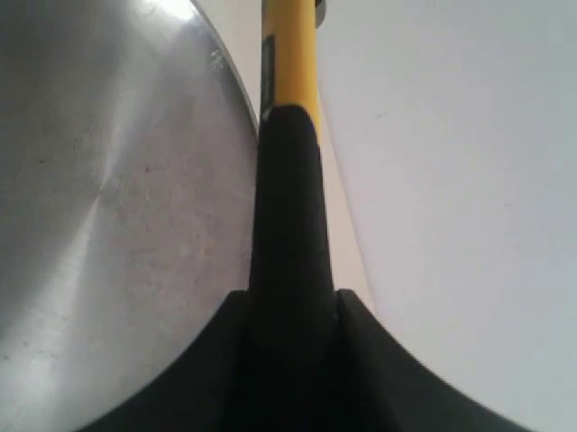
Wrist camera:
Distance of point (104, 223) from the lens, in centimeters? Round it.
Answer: About 16 cm from the camera.
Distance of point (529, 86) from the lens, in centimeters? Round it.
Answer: It's 30 cm away.
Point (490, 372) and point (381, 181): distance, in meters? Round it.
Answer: About 0.20 m apart.
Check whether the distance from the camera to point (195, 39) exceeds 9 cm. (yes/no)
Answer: yes
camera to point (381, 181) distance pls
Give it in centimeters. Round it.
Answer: About 37 cm from the camera.
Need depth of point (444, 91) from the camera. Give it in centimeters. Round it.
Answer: Looks like 33 cm.
